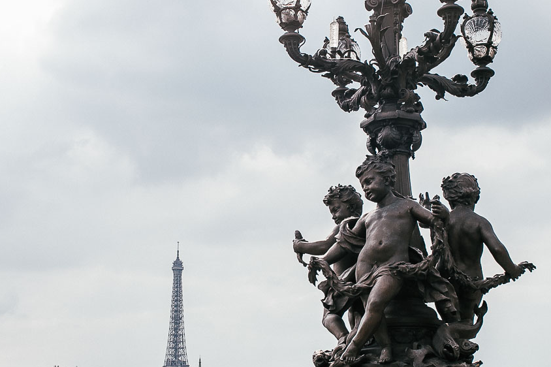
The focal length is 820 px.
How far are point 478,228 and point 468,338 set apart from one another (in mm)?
959

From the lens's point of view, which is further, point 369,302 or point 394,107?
point 394,107

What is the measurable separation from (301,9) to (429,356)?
4221mm

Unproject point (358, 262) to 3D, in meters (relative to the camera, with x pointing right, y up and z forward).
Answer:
(0.70, -0.68, 6.97)

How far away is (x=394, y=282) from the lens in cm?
656

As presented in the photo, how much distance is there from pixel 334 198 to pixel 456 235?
119 centimetres

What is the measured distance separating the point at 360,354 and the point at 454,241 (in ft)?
4.20

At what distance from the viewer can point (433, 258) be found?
21.6ft

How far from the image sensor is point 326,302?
713 centimetres

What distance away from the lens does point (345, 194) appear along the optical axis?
7.56 m

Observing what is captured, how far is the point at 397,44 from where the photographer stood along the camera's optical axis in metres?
8.76

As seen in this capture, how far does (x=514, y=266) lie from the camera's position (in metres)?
6.93

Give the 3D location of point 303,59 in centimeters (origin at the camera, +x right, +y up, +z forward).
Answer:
(30, 133, 897)

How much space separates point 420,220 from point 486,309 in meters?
1.08

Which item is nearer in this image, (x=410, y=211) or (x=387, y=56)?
(x=410, y=211)

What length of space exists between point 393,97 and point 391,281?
7.97 ft

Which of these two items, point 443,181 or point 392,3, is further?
point 392,3

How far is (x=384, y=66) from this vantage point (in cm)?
827

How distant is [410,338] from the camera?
6891 millimetres

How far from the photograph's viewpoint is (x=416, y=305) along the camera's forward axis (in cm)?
695

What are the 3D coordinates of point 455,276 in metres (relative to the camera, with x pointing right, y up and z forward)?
(1.52, -0.79, 6.95)
